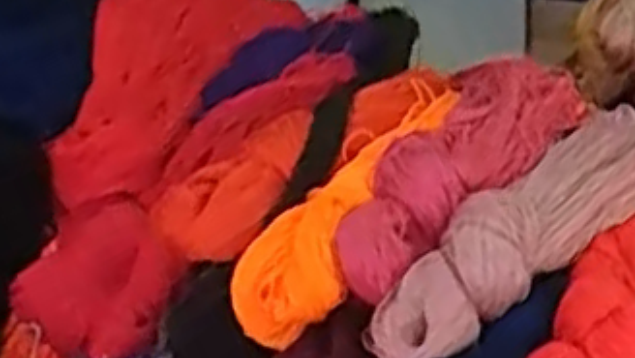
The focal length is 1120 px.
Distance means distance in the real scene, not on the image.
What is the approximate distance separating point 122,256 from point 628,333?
0.37 metres

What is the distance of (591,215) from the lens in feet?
2.27

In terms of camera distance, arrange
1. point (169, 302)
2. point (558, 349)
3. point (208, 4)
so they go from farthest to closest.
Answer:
point (208, 4) → point (169, 302) → point (558, 349)

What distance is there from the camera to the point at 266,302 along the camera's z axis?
690 mm

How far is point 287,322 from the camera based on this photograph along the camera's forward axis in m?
0.70

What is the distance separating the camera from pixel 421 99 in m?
0.82

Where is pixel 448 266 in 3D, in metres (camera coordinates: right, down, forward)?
(0.079, 0.053, 0.675)

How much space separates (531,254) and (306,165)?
6.78 inches

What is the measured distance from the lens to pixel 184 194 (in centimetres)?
75.2

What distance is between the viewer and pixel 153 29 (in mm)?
974

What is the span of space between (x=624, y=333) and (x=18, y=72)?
0.67 meters

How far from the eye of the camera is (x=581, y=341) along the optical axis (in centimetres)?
61.7

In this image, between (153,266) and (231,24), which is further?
(231,24)

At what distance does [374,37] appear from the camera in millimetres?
921

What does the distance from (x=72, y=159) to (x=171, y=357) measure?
0.542 ft

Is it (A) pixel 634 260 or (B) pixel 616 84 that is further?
(B) pixel 616 84

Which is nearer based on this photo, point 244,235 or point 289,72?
point 244,235

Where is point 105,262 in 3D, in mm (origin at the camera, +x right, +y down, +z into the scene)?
(-154, 61, 816)

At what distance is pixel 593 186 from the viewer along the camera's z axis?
70.3 cm

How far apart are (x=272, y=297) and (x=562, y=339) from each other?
18.0 centimetres

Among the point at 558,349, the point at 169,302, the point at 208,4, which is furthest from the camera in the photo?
the point at 208,4

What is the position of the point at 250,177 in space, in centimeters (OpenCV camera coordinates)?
(-4.5, -0.1, 74.8)

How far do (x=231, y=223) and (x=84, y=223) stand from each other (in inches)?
5.87
